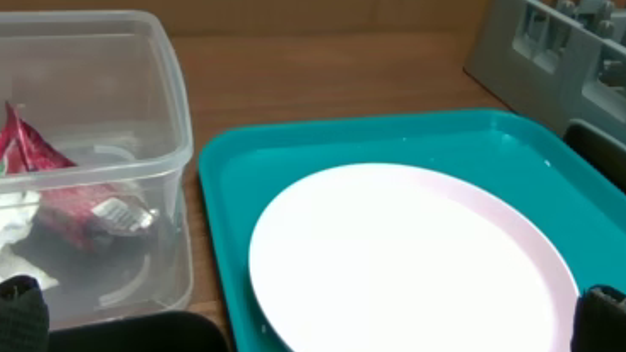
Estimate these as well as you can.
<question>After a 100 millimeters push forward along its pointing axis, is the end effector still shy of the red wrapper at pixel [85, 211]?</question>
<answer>yes</answer>
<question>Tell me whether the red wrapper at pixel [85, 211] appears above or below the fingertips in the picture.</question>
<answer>above</answer>
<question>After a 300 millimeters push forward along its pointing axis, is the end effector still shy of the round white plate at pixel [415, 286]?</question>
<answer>no</answer>
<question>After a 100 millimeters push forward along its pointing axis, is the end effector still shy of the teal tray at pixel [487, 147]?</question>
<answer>yes</answer>
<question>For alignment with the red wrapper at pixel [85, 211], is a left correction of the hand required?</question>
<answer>yes</answer>
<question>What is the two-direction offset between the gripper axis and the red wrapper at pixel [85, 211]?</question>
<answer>100 millimeters left, 75 millimeters down</answer>
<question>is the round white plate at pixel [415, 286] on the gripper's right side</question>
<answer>yes</answer>
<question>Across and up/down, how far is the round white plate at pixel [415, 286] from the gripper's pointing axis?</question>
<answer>60 millimeters right, 159 millimeters down</answer>
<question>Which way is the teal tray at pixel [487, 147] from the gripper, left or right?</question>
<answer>right</answer>
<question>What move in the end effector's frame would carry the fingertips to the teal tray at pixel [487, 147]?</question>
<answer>148 millimeters right, 161 millimeters down, 340 millimeters forward</answer>
